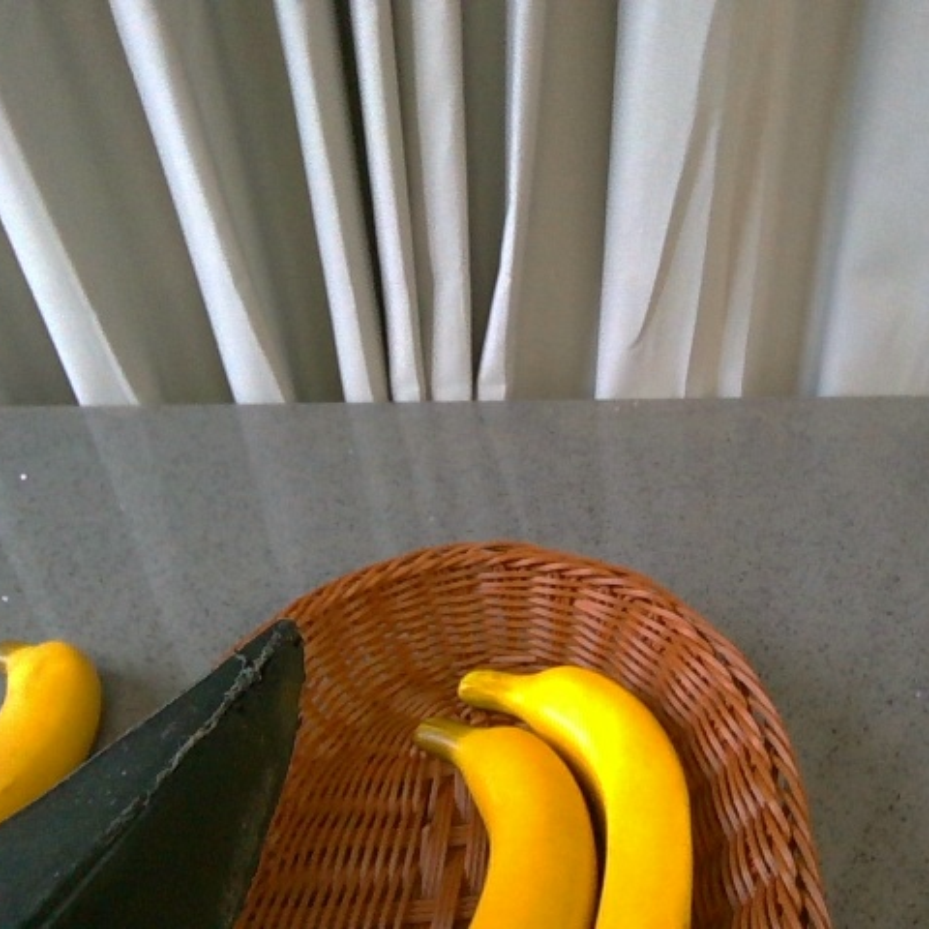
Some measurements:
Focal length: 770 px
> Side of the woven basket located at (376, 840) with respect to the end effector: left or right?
Left
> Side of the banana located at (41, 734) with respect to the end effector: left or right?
Left
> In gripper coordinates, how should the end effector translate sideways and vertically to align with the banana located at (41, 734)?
Left by 9.3 inches, down by 7.7 inches
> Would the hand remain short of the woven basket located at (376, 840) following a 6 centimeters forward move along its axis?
Yes
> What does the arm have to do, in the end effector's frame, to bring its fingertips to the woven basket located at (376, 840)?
Left by 3.2 inches, down by 8.4 inches, forward by 4.6 inches
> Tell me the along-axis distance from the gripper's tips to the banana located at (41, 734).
About 6.1 inches
